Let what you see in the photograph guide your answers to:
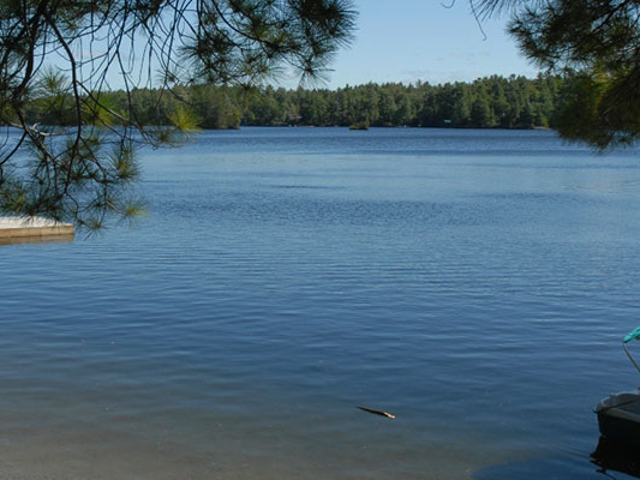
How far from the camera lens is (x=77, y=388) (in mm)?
10619

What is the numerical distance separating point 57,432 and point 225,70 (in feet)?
15.3

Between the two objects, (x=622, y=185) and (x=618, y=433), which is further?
(x=622, y=185)

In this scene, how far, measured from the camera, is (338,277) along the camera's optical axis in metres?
18.3

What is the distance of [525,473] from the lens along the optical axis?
28.8ft

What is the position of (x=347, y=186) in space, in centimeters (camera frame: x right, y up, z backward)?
(112, 224, -4181)

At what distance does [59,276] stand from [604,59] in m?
12.6

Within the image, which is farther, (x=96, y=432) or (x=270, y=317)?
(x=270, y=317)

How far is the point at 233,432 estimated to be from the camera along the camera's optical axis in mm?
9355

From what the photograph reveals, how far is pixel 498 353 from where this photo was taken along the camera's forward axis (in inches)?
507

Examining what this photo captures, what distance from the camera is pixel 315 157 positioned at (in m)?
68.7

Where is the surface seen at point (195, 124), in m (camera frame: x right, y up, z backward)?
(-0.77, 0.72, -6.05)

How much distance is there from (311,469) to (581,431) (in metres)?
3.01

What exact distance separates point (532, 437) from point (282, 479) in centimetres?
277

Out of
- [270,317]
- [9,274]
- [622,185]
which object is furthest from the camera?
[622,185]

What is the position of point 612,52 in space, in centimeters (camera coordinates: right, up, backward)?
(205, 133, -730)

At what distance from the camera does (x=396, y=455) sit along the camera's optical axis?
8.95 m

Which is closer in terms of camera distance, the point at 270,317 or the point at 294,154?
the point at 270,317

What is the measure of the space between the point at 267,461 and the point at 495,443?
224 centimetres

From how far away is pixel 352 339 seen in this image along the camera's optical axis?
13.4m

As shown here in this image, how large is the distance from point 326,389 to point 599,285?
28.4 ft

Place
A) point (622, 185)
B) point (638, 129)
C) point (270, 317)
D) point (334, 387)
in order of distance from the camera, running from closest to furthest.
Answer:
1. point (638, 129)
2. point (334, 387)
3. point (270, 317)
4. point (622, 185)

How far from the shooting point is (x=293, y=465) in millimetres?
8558
